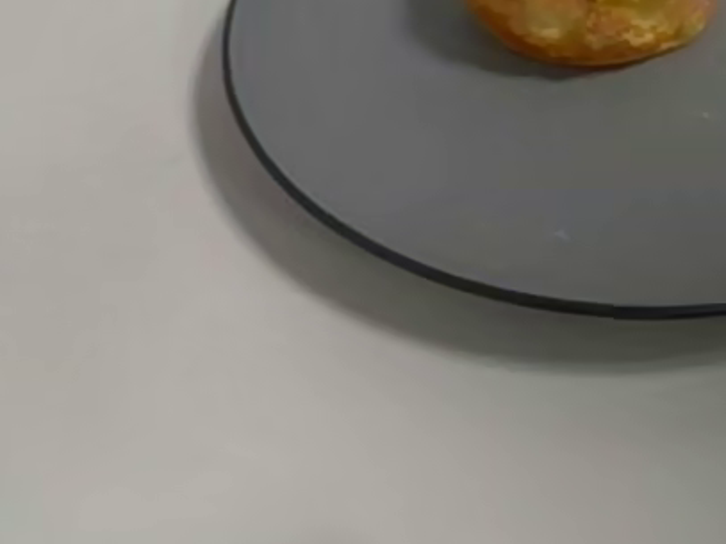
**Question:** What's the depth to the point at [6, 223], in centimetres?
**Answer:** 32.4 cm

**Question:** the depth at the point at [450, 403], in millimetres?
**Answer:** 274 mm

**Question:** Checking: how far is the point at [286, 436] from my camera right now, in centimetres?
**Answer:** 27.3 cm

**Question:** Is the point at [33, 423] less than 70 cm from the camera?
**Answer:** yes

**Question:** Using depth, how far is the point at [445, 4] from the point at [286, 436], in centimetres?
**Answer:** 15.3 cm

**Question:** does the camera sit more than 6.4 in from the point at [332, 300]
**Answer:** yes

